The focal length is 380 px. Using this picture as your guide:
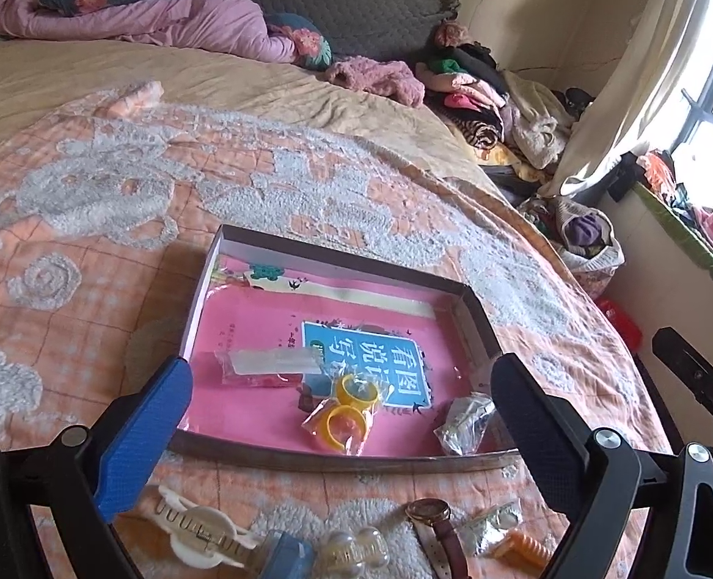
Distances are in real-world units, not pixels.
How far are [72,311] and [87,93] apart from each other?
0.607 m

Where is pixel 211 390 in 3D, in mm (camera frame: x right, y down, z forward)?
(-109, 79, 267)

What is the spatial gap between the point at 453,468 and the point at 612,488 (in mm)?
256

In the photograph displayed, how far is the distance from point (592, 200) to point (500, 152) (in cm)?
65.7

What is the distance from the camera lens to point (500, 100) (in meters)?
1.539

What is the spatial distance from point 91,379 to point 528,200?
6.020 feet

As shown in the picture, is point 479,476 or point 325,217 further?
point 325,217

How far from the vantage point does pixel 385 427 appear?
0.304m

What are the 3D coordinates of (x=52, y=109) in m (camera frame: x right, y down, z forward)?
(-0.555, -0.316, 0.458)

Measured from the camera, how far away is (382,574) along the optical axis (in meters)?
0.213

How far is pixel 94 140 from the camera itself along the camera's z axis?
0.436 m

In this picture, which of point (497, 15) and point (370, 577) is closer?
point (370, 577)

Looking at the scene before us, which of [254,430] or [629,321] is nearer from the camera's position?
[254,430]

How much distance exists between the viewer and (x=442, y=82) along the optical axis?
5.099 ft

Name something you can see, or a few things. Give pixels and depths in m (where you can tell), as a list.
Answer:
- silvery bag (462, 423): 0.300 m
- small packet (492, 521): 0.253 m
- shallow box (474, 303): 0.441 m
- clear packet (272, 362)
- brown-strap watch (440, 537): 0.226 m

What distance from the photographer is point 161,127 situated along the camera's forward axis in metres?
0.518

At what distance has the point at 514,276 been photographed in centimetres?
61.7

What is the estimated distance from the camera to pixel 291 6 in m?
1.505
